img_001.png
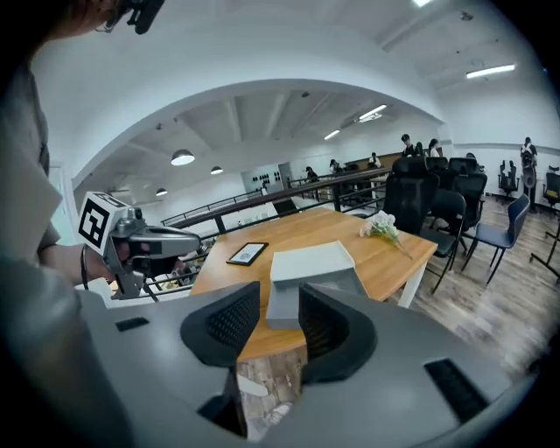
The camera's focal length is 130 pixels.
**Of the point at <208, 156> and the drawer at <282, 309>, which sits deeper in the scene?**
the point at <208, 156>

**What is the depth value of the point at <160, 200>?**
503 cm

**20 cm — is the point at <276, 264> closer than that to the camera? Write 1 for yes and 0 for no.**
0

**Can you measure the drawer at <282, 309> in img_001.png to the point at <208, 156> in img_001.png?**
638 cm

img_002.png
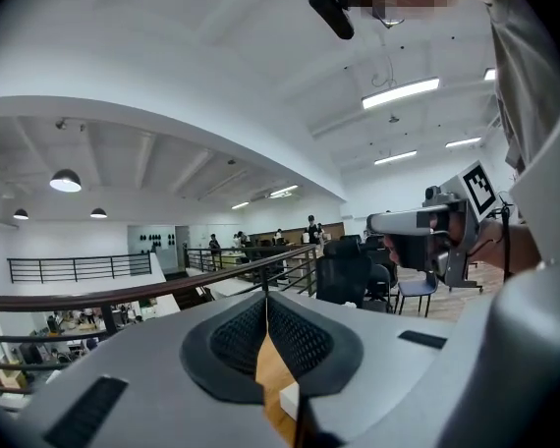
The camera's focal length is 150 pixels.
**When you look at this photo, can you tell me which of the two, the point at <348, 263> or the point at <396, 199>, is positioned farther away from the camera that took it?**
the point at <396, 199>

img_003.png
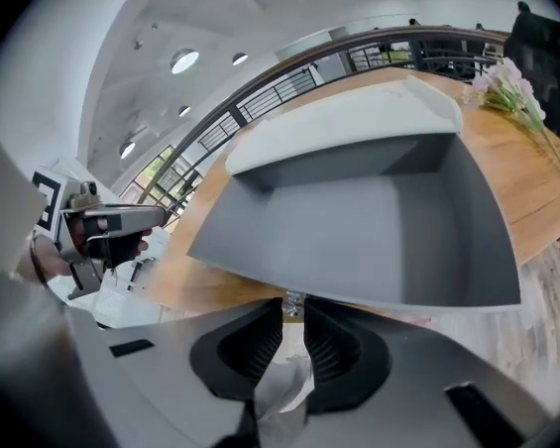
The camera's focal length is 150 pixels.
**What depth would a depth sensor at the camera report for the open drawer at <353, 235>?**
12 cm

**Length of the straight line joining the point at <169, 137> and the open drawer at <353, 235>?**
724 cm

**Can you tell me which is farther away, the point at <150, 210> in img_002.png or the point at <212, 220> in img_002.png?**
the point at <212, 220> in img_002.png

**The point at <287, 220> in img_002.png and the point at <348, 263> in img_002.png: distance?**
471 cm

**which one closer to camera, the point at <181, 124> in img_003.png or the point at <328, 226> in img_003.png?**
the point at <328, 226> in img_003.png

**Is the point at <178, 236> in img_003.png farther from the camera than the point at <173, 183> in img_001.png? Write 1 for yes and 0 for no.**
0

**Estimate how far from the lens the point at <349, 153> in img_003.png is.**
12 cm

